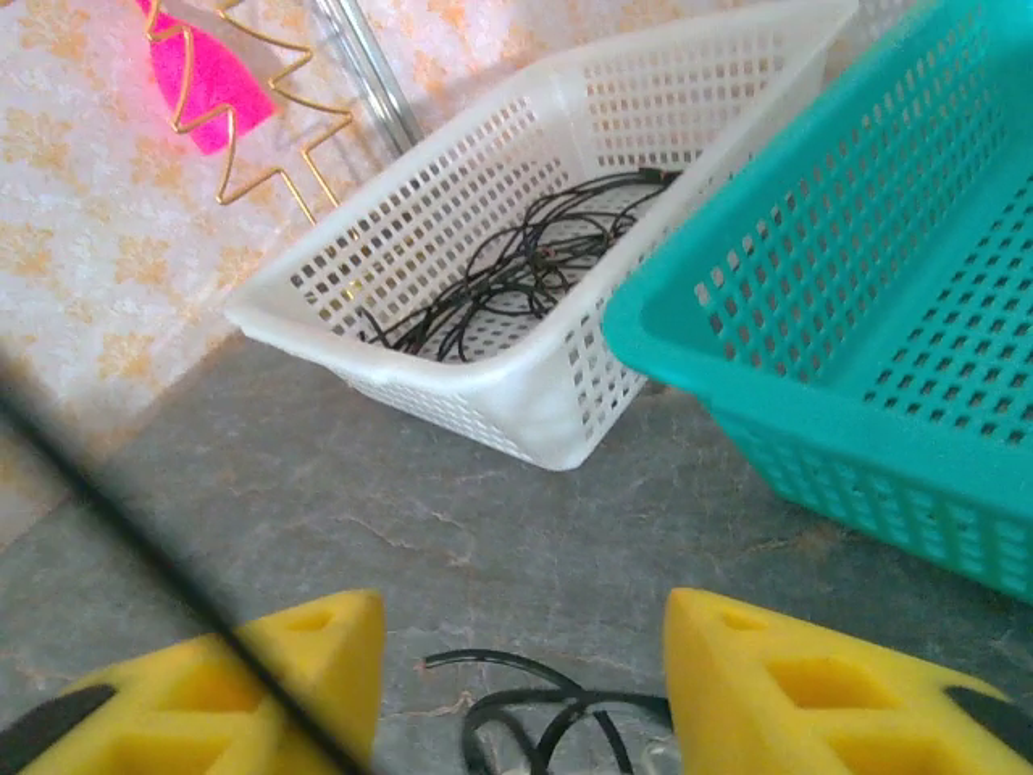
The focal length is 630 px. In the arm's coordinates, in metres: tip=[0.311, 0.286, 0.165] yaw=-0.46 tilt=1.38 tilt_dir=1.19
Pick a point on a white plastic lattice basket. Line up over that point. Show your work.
White plastic lattice basket: pixel (483, 388)
Spot straight below the gripper: below the picture
Offset right in the picture ≈ -0.032 m
Offset up in the picture ≈ 0.121 m
Picture right, in the arm's axes = (cos(yaw), sin(yaw)) = (cos(-0.46), sin(-0.46)) = (0.896, -0.444)
Picture up, in the arm's axes = (-sin(yaw), cos(yaw)) = (0.444, 0.896)
Move = offset right × picture right + offset up × picture up = -0.032 × (0.896, -0.444) + 0.121 × (0.444, 0.896) = (0.025, 0.123) m
Target = tip + move = (0.311, 0.286) + (0.025, 0.123) = (0.336, 0.409) m
Distance to move = √(0.025² + 0.123²) = 0.126 m
Lined up before moving (within 0.02 m)? 0.126 ≥ 0.02, so no
